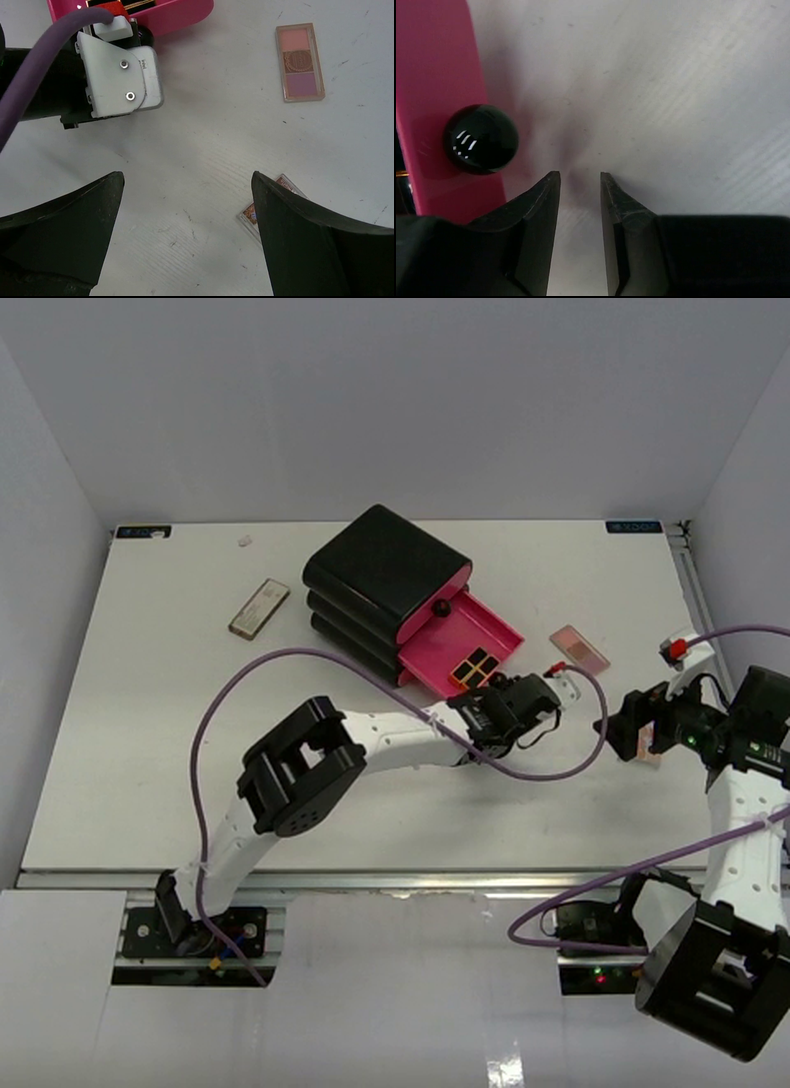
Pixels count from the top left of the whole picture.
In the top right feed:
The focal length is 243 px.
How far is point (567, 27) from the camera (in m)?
0.151
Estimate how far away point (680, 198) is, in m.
0.137
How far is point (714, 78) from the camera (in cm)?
12.0
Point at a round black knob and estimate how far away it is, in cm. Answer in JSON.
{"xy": [481, 139], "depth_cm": 10.8}
